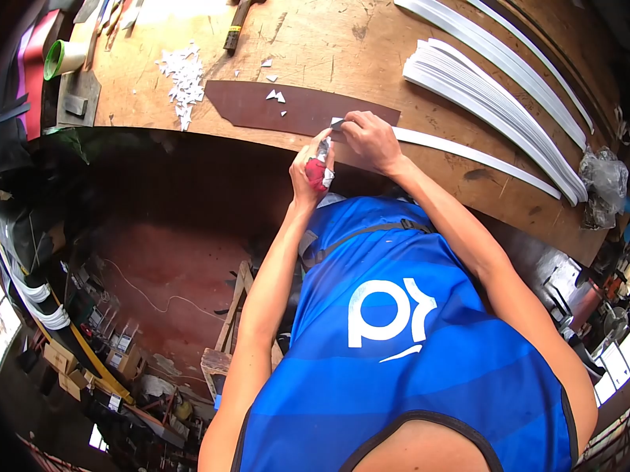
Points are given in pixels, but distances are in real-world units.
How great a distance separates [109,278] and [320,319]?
8.216 feet

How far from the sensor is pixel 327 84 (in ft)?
1.38

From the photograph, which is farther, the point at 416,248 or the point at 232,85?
the point at 232,85

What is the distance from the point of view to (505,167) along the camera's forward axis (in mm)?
477

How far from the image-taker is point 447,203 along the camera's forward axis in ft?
1.12

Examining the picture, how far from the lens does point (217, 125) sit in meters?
0.46

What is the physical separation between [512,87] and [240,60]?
2.120ft

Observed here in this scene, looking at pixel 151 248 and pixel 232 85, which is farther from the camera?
pixel 151 248

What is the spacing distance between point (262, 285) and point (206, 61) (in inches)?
18.77

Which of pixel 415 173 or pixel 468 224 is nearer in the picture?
pixel 468 224

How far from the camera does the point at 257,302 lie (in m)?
0.37

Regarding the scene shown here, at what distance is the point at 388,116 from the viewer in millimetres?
445

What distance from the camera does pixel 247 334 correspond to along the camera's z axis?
341 mm

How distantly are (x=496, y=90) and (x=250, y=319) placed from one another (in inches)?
27.88

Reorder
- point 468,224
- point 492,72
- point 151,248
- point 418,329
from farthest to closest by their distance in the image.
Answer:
point 151,248, point 492,72, point 468,224, point 418,329

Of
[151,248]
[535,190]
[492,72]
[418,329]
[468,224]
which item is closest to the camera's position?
[418,329]

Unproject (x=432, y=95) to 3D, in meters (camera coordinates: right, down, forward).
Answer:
(0.247, -0.305, 0.412)

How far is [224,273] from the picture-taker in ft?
5.30

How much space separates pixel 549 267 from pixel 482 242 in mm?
2702

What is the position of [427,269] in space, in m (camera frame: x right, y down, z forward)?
(0.149, 0.045, 0.297)

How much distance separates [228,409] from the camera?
21.9 cm

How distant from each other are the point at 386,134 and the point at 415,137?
0.12 m

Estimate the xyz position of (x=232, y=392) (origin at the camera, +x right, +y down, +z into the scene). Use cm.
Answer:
(-10.6, 19.3, 24.2)
